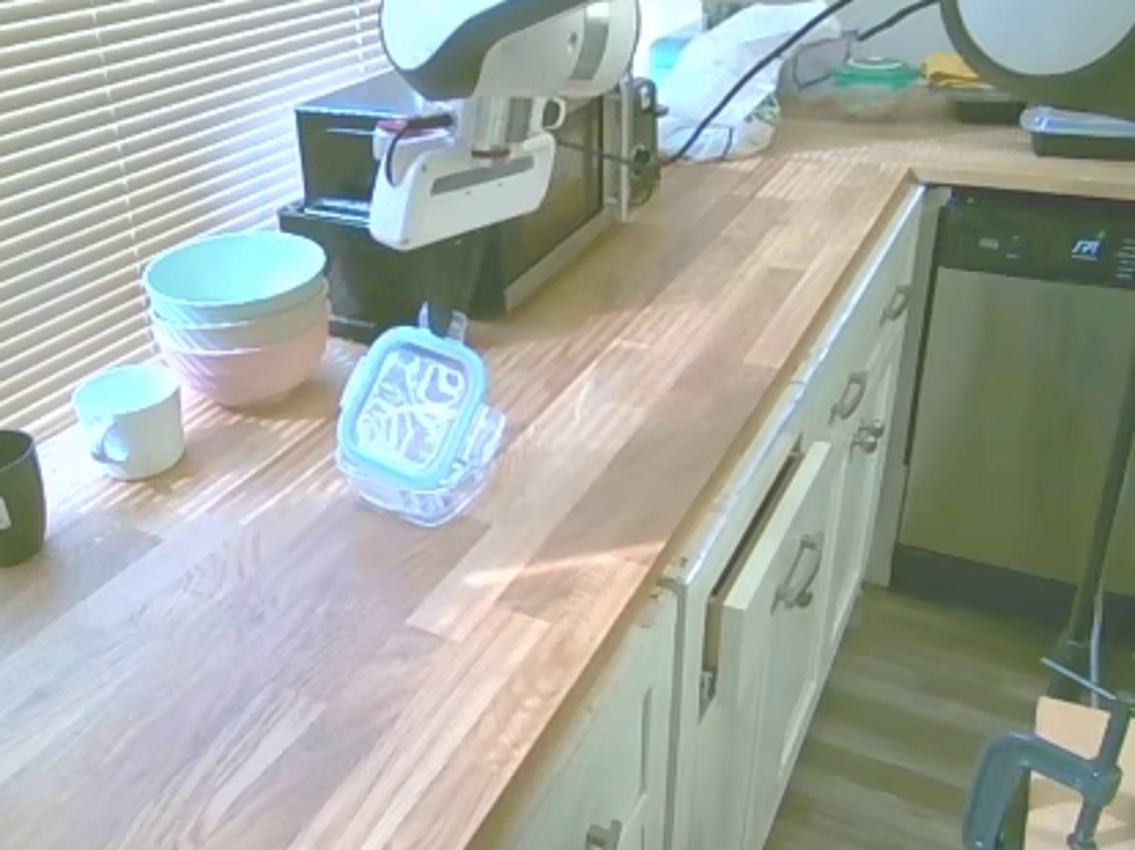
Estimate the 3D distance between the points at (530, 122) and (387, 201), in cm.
13.3
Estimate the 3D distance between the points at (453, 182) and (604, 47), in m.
0.17
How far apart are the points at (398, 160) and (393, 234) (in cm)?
5.4
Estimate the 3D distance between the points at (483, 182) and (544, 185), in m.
0.09
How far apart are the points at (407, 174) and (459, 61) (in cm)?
14.0
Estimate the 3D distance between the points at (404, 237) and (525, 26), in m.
0.22
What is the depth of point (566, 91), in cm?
72.9
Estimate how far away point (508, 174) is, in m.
0.89
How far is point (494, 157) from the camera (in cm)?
83.5
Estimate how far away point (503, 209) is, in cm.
89.6
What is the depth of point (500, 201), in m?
0.89
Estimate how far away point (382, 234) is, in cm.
80.8
